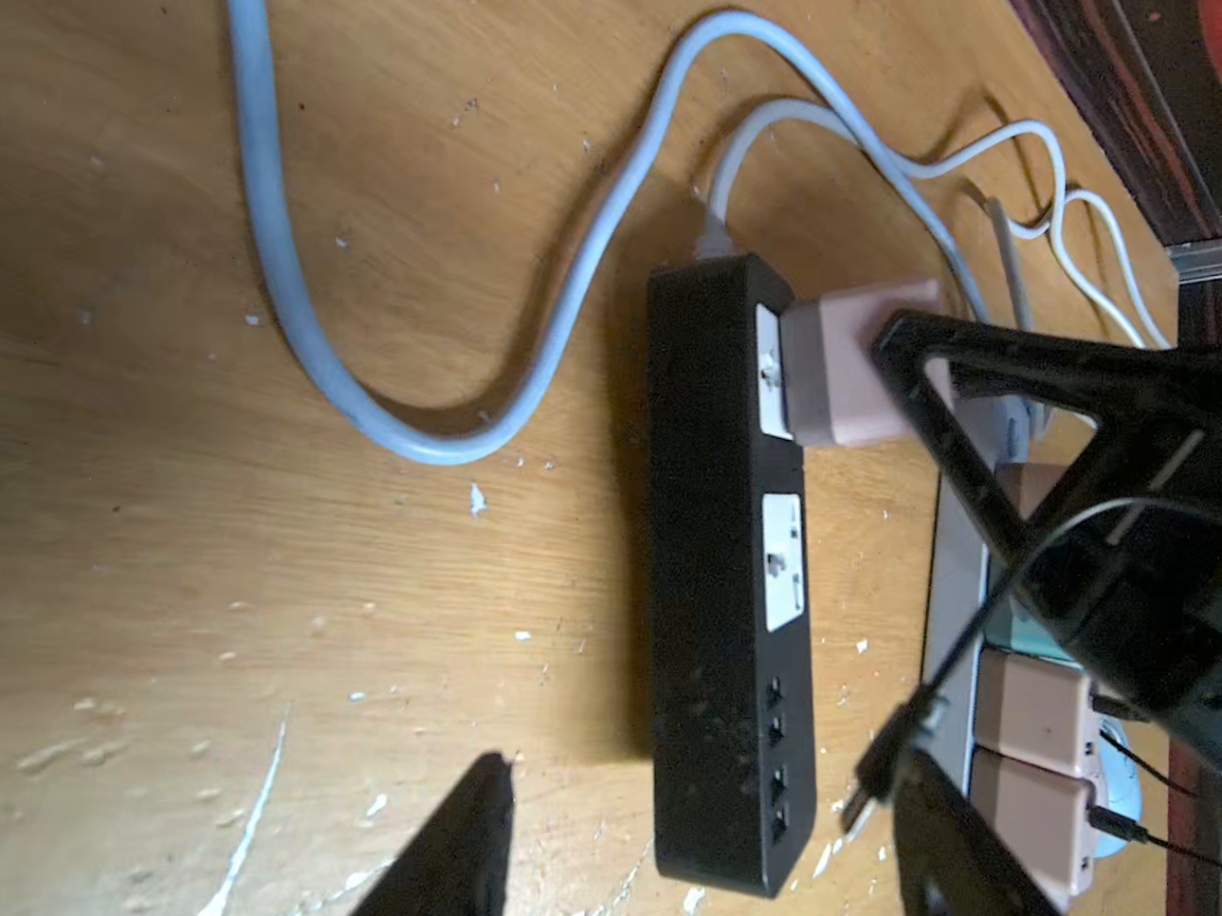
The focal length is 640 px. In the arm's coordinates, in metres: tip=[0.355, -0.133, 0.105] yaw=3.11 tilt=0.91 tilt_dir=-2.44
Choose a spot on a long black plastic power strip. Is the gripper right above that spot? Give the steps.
Long black plastic power strip: pixel (719, 592)
Spot straight below the gripper: (436, 653)
Gap right in the image ≈ 0.057 m
Gap up in the image ≈ 0.014 m
Image right, in the arm's axes = (cos(yaw), sin(yaw)) = (cos(3.11), sin(3.11)) = (-1.000, 0.032)
Image up, in the arm's axes = (-sin(yaw), cos(yaw)) = (-0.032, -1.000)
Move = gap right × image right + gap up × image up = 0.057 × (-1.000, 0.032) + 0.014 × (-0.032, -1.000) = (-0.057, -0.012) m
Target = tip + move = (0.355, -0.133) + (-0.057, -0.012) = (0.298, -0.145) m
Distance to move = √((-0.057)² + (-0.012)²) = 0.058 m
Lined up (within 0.02 m)? 0.058 ≥ 0.02, so no
